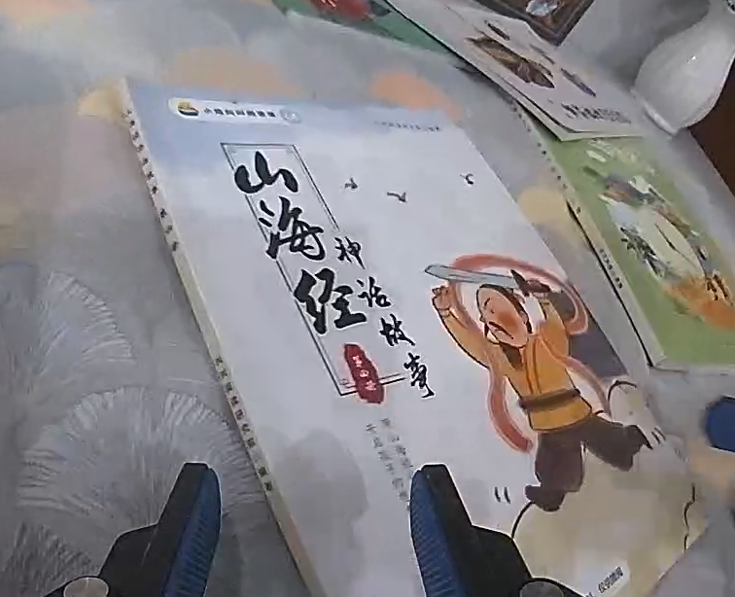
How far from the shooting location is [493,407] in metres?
0.19

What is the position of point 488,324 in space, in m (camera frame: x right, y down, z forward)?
(0.044, 0.009, 0.211)

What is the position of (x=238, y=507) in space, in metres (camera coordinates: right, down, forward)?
(-0.029, 0.048, 0.128)

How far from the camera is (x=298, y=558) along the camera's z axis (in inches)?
5.05

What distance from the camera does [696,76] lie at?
21.80 inches

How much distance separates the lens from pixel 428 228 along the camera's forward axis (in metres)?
0.23

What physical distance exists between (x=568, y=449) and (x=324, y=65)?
0.20 m

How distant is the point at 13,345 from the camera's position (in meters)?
0.12

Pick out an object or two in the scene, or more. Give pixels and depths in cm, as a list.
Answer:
- white vase (705, 58): 54.4 cm
- white picture book (395, 300): 19.5 cm
- green book (666, 253): 32.7 cm

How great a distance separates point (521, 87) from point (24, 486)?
36.5 centimetres

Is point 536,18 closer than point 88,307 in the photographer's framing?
No

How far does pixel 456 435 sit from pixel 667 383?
0.14 meters

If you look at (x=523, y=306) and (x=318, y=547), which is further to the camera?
(x=523, y=306)

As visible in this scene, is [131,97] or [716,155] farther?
[716,155]

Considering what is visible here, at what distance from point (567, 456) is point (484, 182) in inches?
5.37

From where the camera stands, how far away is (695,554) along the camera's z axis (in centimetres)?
19.9

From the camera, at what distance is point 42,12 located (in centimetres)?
20.2

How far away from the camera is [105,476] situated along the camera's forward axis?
11.7 centimetres
